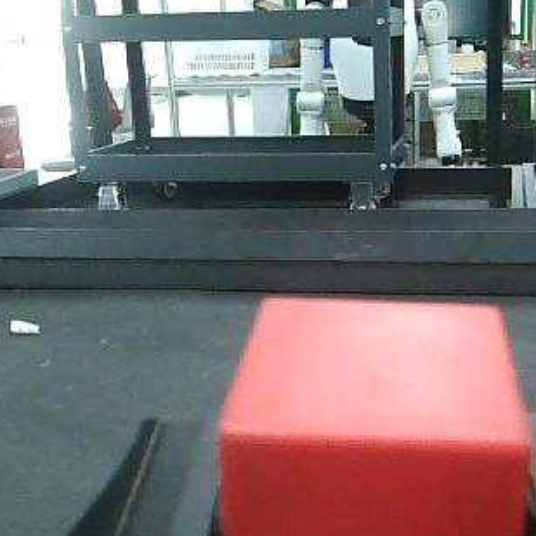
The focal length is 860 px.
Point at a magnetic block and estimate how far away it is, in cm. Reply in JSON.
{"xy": [375, 437], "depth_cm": 8.5}
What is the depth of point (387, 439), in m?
0.085
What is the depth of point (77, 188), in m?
1.886
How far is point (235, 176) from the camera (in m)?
1.765
